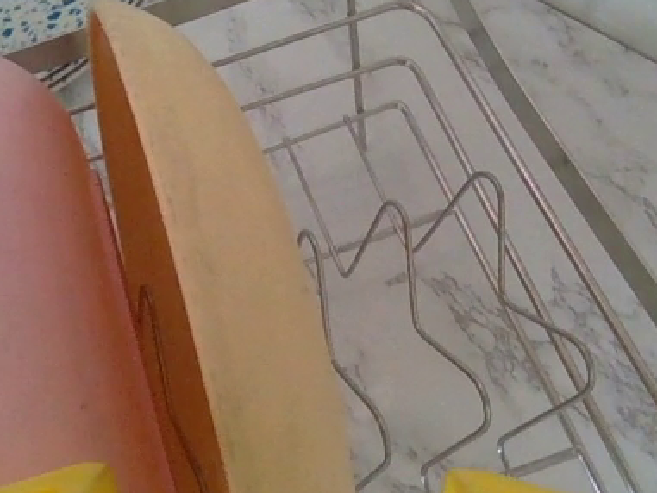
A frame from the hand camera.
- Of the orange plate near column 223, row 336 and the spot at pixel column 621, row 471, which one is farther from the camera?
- the spot at pixel column 621, row 471
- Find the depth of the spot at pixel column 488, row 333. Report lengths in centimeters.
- ~30.3cm
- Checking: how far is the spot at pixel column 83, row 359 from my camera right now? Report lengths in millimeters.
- ~111mm
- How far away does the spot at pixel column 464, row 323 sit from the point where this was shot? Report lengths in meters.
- ~0.306m
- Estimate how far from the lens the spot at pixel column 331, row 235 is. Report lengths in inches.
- ~12.9in
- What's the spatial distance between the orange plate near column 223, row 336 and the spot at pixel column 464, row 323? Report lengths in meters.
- ~0.218m
